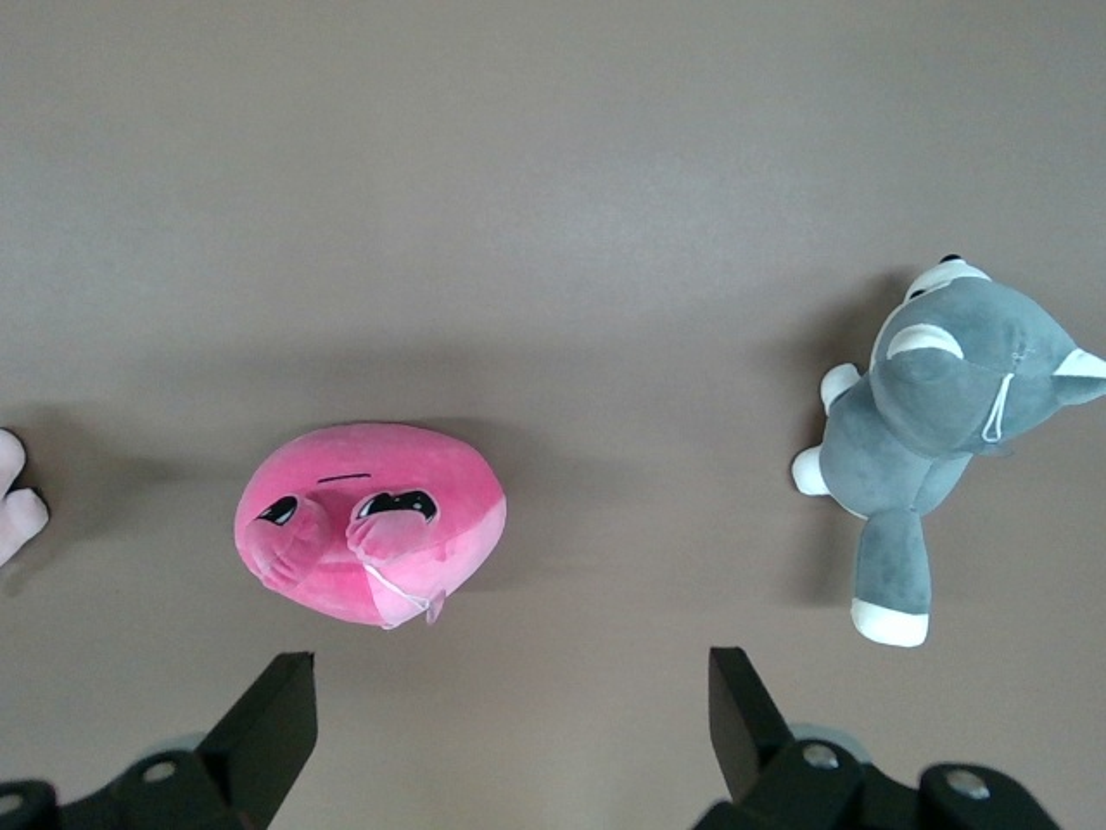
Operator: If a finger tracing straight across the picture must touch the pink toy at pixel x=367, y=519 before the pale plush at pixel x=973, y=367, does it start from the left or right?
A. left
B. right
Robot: A. left
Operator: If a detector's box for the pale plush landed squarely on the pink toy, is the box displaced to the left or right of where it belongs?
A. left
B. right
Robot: A. left
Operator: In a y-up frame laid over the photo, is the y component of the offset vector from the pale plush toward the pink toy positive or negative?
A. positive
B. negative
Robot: B. negative
